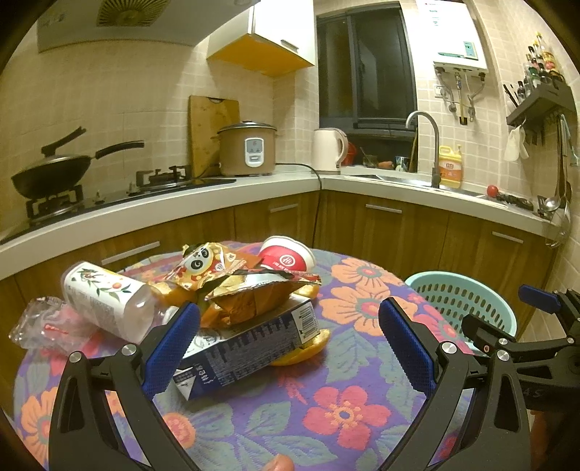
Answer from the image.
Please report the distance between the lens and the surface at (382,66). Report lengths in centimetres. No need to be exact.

107 centimetres.

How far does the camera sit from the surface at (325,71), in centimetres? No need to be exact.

Maybe 136 centimetres.

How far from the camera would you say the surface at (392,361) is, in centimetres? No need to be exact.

18 centimetres, roughly.

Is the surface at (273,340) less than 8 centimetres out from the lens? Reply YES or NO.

NO

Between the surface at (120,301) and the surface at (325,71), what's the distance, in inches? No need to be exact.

I get 74 inches.

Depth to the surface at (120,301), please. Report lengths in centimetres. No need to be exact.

The surface at (120,301) sits about 17 centimetres away.

